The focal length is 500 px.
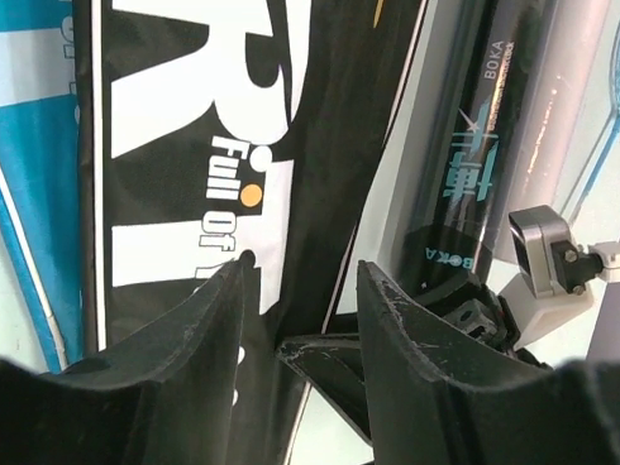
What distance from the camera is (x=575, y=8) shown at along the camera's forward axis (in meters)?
0.39

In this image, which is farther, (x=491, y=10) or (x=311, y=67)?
(x=491, y=10)

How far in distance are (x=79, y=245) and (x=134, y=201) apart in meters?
0.04

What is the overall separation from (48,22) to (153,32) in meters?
0.04

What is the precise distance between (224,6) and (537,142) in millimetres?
298

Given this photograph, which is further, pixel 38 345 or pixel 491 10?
pixel 491 10

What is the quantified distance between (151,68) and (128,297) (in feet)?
0.34

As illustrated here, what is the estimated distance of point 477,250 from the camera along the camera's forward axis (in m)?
0.37

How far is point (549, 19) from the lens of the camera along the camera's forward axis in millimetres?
363

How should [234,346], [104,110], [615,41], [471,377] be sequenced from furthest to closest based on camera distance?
[615,41]
[104,110]
[234,346]
[471,377]

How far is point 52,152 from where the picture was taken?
8.47 inches

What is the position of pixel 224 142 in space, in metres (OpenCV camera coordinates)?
(-0.041, -0.044, 0.238)

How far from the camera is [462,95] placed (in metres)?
0.36

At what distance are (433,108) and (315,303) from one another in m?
0.19

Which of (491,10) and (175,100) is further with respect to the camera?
(491,10)

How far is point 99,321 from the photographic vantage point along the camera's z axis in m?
0.22

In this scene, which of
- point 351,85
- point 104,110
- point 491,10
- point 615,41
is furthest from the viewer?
point 615,41

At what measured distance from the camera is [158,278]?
0.24 meters

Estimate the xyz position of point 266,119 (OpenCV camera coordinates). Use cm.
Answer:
(-2.2, -5.7, 24.8)

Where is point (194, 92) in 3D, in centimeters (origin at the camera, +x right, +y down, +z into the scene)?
(-5.3, -6.4, 22.2)

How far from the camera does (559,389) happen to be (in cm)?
4.1

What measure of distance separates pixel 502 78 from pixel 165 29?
0.25 m

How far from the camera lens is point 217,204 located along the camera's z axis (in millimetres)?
245
